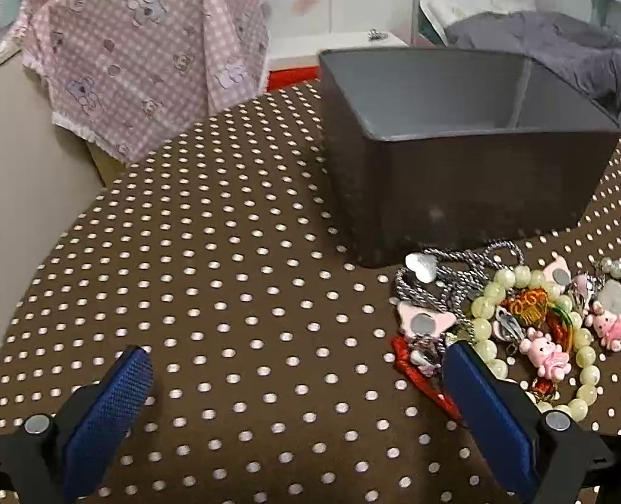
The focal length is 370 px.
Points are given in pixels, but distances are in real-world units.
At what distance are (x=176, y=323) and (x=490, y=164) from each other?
0.143m

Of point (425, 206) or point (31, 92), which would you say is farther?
point (31, 92)

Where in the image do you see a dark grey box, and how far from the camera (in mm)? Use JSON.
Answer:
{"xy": [468, 162], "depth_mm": 125}

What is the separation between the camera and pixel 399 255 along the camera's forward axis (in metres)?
0.160

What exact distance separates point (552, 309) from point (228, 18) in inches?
31.27

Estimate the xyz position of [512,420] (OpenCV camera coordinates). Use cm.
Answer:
(4.7, 3.9, 6.9)

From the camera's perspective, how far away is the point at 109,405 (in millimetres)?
80

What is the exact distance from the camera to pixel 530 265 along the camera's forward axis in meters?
0.159

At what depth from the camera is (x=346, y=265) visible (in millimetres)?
166

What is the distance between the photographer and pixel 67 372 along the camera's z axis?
129 mm

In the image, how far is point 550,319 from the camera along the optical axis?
133 millimetres

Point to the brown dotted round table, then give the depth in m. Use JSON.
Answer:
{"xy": [207, 293], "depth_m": 0.158}

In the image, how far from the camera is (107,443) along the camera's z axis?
0.075 m

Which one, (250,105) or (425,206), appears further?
(250,105)

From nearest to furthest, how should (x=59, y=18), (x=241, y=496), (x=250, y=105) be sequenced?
(x=241, y=496) → (x=250, y=105) → (x=59, y=18)

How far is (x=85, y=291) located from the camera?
0.520 ft

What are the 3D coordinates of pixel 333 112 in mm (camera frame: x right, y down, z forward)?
(11, -63, 157)

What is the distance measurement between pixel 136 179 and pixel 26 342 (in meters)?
0.124

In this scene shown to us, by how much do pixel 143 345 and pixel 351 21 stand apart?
159.2 cm
